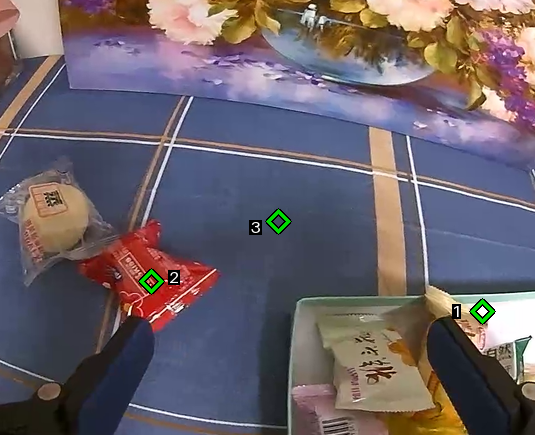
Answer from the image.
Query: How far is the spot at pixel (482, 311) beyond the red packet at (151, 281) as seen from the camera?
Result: Estimated 1.9 inches.
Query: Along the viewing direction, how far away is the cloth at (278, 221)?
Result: It's 10.9 inches away.
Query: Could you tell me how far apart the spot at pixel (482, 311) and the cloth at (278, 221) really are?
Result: Just about 7.7 inches.
